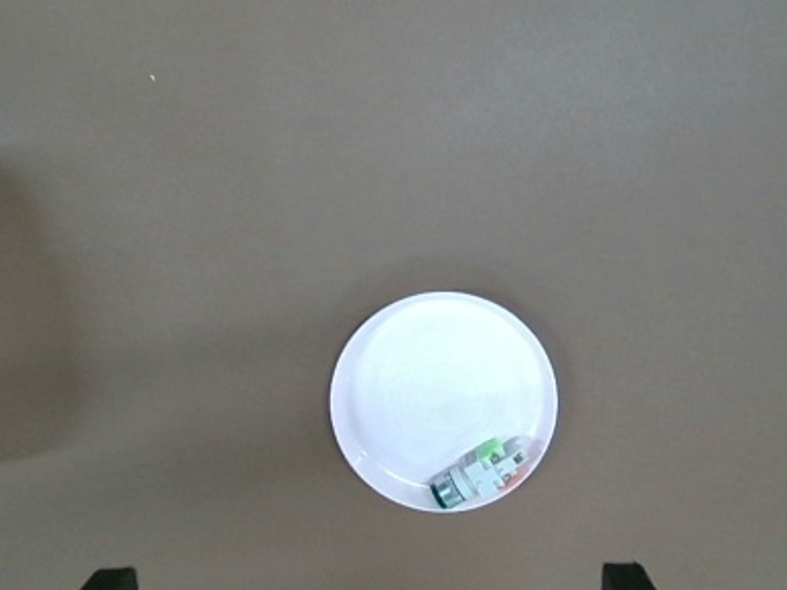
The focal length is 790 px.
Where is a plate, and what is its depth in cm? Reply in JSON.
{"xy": [443, 374], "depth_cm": 64.6}
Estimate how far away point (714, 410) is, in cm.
65.2
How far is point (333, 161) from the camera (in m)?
0.628
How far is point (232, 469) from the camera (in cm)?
66.5
